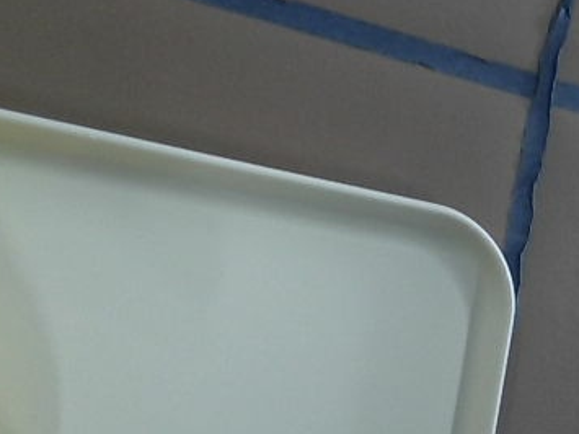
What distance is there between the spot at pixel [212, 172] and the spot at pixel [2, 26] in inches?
2.9 inches
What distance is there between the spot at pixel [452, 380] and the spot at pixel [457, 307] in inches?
1.0 inches
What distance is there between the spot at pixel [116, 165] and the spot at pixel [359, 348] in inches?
3.8 inches
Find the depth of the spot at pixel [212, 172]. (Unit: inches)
9.6 inches
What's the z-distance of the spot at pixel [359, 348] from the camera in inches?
9.9 inches
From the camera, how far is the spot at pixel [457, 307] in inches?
10.2 inches
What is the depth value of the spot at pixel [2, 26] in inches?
9.4 inches
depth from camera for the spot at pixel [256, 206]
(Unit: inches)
9.8 inches
